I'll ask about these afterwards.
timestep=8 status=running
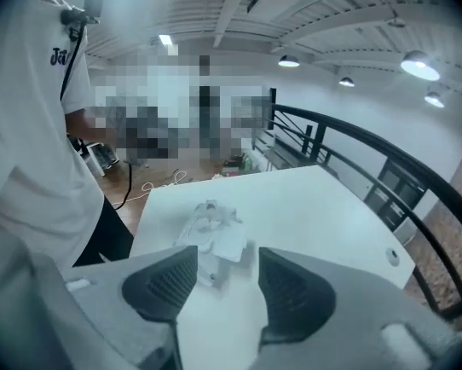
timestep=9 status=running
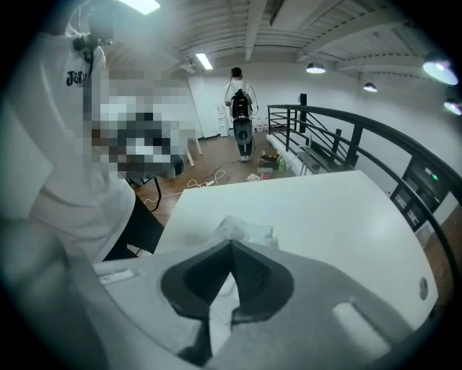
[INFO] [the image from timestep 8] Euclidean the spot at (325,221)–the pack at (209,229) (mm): 345
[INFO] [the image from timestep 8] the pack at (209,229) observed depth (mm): 262
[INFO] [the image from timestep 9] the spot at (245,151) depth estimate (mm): 2191
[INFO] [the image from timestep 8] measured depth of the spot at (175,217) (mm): 376
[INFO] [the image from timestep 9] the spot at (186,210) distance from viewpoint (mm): 343
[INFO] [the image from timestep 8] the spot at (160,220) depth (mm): 364
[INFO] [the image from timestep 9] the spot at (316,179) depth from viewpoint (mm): 344
